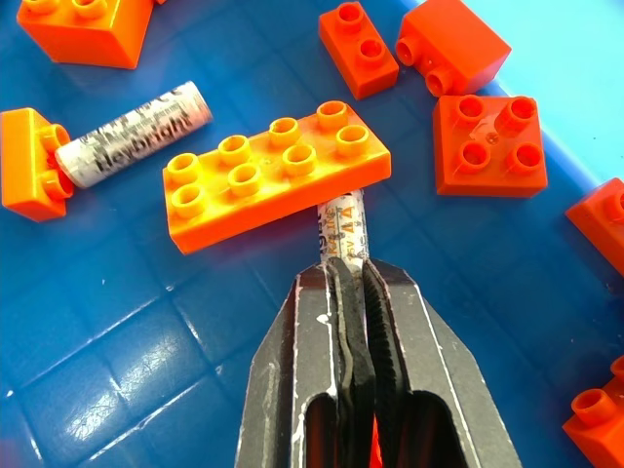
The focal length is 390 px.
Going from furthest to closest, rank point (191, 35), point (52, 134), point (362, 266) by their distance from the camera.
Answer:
1. point (191, 35)
2. point (52, 134)
3. point (362, 266)

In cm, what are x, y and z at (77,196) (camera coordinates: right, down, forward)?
(-7.4, -1.3, 12.2)

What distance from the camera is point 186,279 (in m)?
0.113

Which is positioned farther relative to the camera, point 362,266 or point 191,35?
point 191,35

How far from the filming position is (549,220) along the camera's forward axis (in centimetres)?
11.3

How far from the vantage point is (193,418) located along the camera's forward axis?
0.103 meters

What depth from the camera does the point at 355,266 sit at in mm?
98

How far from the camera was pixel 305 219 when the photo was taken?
0.384 feet

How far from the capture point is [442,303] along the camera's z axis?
0.355ft

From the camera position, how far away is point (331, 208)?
0.109 metres

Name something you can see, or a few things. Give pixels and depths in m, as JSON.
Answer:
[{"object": "small orange brick", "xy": [25, 161], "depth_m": 0.110}, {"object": "long orange brick", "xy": [277, 174], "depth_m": 0.106}]

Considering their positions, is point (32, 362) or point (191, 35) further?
point (191, 35)

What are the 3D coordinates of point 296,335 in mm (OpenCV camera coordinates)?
(-2, 17, 65)

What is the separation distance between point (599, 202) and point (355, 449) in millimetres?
96

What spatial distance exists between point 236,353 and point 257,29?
111mm

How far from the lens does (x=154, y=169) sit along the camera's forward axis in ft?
0.408

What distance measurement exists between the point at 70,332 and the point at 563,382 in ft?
0.452
